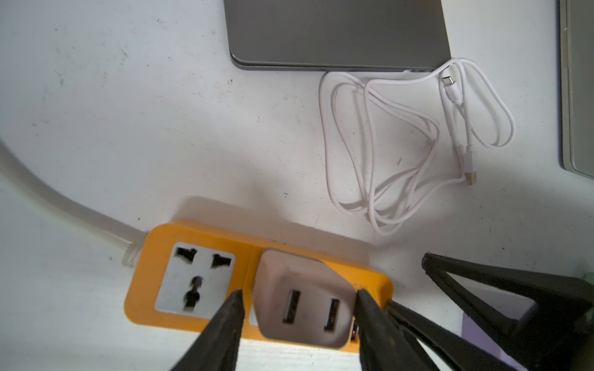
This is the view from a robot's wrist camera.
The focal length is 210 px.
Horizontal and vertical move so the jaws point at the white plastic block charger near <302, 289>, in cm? right: 0.3 centimetres; up: 1.5 centimetres
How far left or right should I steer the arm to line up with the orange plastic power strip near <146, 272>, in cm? left: 7.8 centimetres
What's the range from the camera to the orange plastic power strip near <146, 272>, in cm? 10.8 centimetres
